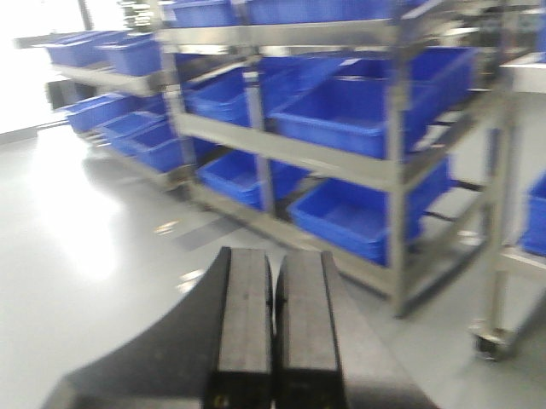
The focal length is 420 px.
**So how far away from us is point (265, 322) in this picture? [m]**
0.09 m

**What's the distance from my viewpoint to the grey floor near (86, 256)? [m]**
1.99 m

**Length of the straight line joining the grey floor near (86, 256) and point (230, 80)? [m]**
1.09 m

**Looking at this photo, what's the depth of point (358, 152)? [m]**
1.45 m

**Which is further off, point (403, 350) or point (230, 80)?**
Point (230, 80)

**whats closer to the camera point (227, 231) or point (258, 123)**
Point (258, 123)

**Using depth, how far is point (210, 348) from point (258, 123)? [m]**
1.75 m

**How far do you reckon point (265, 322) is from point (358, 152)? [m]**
1.41 m

